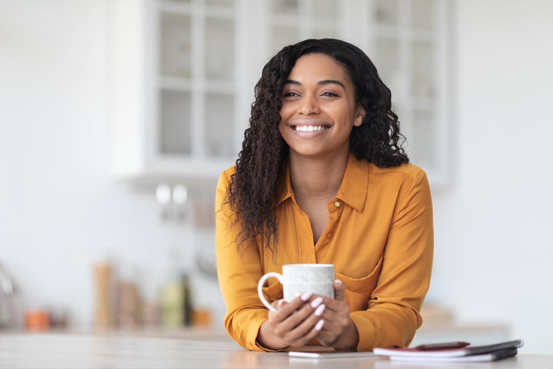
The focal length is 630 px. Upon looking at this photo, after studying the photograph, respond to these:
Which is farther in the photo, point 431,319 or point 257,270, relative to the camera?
point 431,319

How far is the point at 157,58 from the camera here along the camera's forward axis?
121 inches

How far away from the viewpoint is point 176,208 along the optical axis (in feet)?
11.2

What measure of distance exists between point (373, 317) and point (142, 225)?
7.36ft

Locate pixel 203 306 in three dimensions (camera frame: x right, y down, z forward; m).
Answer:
(-0.39, 0.66, 3.41)

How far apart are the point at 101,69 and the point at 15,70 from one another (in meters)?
0.42

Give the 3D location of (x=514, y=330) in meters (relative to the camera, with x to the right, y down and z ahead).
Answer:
(1.27, 0.78, 3.37)

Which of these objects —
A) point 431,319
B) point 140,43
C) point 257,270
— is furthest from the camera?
point 431,319

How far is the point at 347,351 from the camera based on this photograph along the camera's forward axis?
126 centimetres

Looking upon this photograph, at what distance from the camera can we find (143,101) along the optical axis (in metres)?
3.01

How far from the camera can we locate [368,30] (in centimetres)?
354

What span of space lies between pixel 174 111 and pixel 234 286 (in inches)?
71.6

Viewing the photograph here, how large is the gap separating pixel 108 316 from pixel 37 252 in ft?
1.56

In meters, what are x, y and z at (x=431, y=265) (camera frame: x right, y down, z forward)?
(0.37, 0.20, 1.53)

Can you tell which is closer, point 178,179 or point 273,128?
point 273,128

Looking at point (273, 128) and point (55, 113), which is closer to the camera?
point (273, 128)

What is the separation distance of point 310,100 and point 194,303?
6.87 ft

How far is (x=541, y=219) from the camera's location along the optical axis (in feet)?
10.6

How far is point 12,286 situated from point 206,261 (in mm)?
975

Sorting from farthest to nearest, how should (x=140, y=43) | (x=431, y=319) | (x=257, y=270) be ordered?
1. (x=431, y=319)
2. (x=140, y=43)
3. (x=257, y=270)

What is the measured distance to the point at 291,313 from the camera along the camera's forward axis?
1.13 m

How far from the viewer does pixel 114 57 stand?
331 cm

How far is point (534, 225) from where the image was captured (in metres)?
3.26
